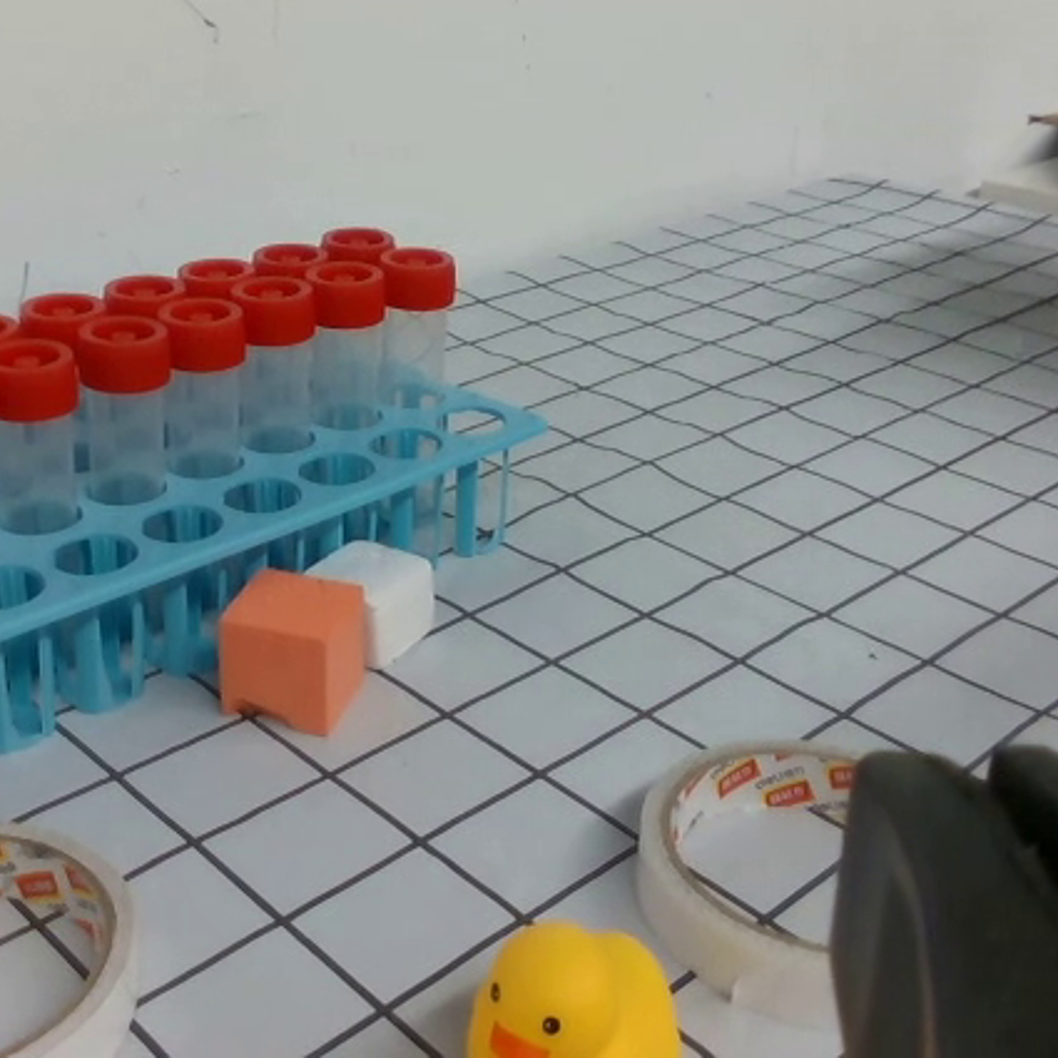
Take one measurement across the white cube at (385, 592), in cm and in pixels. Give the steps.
Real span ~ 4.1 cm
Endpoints: (353, 543), (417, 641)
Span in the image = sqrt((417 - 353)**2 + (641 - 543)**2) = 117 px
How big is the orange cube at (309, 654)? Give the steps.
Real span ~ 4.9 cm
Endpoints: (219, 638), (364, 664)
Span in the image = sqrt((364 - 219)**2 + (664 - 638)**2) = 147 px
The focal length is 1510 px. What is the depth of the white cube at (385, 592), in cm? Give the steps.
Depth = focal length * real span / span in the image = 1510 * 4.1 / 117 = 52.9 cm
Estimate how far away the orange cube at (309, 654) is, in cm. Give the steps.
Depth = focal length * real span / span in the image = 1510 * 4.9 / 147 = 50.3 cm
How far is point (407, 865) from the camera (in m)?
0.42
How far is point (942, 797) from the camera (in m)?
0.10
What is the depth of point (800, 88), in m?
1.08
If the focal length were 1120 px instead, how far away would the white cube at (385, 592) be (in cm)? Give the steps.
Depth = focal length * real span / span in the image = 1120 * 4.1 / 117 = 39.2 cm
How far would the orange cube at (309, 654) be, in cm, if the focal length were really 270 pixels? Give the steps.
Depth = focal length * real span / span in the image = 270 * 4.9 / 147 = 9.0 cm
